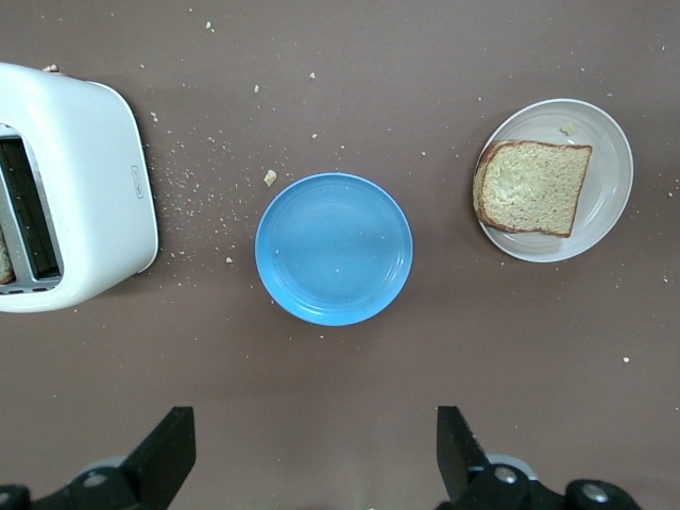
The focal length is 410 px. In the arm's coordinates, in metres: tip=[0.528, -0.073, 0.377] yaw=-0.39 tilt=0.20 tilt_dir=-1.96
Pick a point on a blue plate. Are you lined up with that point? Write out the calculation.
Blue plate: pixel (334, 243)
Going straight down, the gripper lands at: (334, 225)
Error right in the image ≈ -0.002 m
Error up in the image ≈ -0.025 m
Image right, in the arm's axes = (cos(yaw), sin(yaw)) = (cos(-0.39), sin(-0.39)) = (0.925, -0.380)
Image up, in the arm's axes = (-sin(yaw), cos(yaw)) = (0.380, 0.925)
Move = error right × image right + error up × image up = -0.002 × (0.925, -0.380) + (-0.025) × (0.380, 0.925) = (-0.011, -0.022) m
New position = tip + move = (0.528, -0.073) + (-0.011, -0.022) = (0.517, -0.095) m
Length of the move = √((-0.011)² + (-0.022)²) = 0.025 m
Lined up (within 0.02 m)? 0.025 ≥ 0.02, so no
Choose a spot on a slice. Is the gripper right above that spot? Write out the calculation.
Slice: pixel (527, 185)
Going straight down, the gripper lands at: (334, 225)
Error right in the image ≈ 0.231 m
Error up in the image ≈ 0.050 m
Image right, in the arm's axes = (cos(yaw), sin(yaw)) = (cos(-0.39), sin(-0.39)) = (0.925, -0.380)
Image up, in the arm's axes = (-sin(yaw), cos(yaw)) = (0.380, 0.925)
Move = error right × image right + error up × image up = 0.231 × (0.925, -0.380) + 0.050 × (0.380, 0.925) = (0.233, -0.042) m
New position = tip + move = (0.528, -0.073) + (0.233, -0.042) = (0.761, -0.115) m
Length of the move = √(0.233² + (-0.042)²) = 0.237 m
Lined up (within 0.02 m)? 0.237 ≥ 0.02, so no
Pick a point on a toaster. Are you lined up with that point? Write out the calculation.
Toaster: pixel (79, 225)
Going straight down, the gripper lands at: (334, 225)
Error right in the image ≈ -0.229 m
Error up in the image ≈ 0.037 m
Image right, in the arm's axes = (cos(yaw), sin(yaw)) = (cos(-0.39), sin(-0.39)) = (0.925, -0.380)
Image up, in the arm's axes = (-sin(yaw), cos(yaw)) = (0.380, 0.925)
Move = error right × image right + error up × image up = -0.229 × (0.925, -0.380) + 0.037 × (0.380, 0.925) = (-0.198, 0.121) m
New position = tip + move = (0.528, -0.073) + (-0.198, 0.121) = (0.330, 0.048) m
Length of the move = √((-0.198)² + 0.121²) = 0.232 m
Lined up (within 0.02 m)? 0.232 ≥ 0.02, so no
